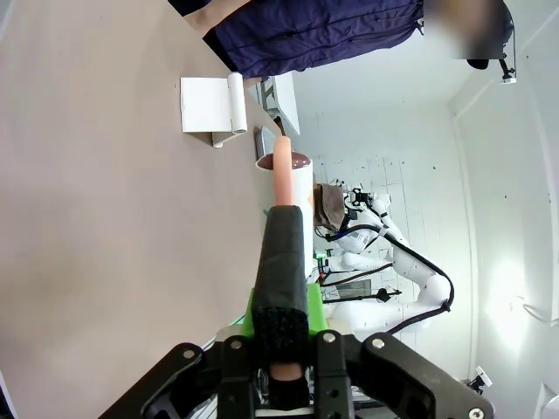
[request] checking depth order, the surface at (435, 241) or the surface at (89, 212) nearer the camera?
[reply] surface at (89, 212)
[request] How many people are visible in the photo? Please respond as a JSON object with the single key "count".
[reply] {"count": 1}
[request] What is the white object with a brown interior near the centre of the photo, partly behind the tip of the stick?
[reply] A mug or cup
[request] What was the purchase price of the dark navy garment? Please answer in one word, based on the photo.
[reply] Unknown
